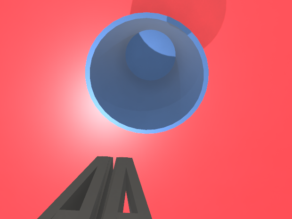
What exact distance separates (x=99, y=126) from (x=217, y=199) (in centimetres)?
17.2

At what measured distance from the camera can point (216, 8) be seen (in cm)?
21.7

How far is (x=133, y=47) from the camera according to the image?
0.753 feet

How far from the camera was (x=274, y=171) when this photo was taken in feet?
0.916

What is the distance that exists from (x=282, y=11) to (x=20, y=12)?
24.1cm

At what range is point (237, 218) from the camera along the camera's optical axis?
0.308 metres

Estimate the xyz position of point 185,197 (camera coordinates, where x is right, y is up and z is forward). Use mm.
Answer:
(49, -110, 299)

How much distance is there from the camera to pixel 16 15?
0.747 feet

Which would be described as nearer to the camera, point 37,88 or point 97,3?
point 97,3

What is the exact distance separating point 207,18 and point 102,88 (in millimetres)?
122

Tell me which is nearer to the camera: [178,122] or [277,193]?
[178,122]

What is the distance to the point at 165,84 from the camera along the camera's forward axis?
0.219m

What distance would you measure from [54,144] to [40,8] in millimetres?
146

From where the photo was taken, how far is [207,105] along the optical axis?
252 millimetres

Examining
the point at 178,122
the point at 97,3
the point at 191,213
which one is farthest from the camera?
the point at 191,213

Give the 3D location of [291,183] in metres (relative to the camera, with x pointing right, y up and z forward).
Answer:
(0.173, -0.088, 0.284)

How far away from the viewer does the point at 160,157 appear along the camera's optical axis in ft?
0.915
